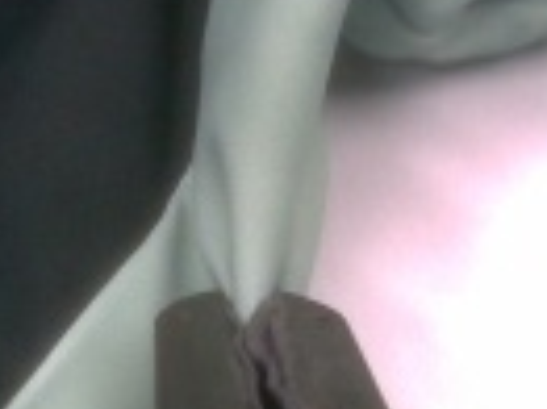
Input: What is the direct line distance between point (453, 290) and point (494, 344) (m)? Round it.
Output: About 0.01 m
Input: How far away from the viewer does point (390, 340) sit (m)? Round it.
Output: About 0.15 m
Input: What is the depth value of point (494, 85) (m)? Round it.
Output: About 0.16 m
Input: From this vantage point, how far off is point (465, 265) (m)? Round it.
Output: About 0.15 m
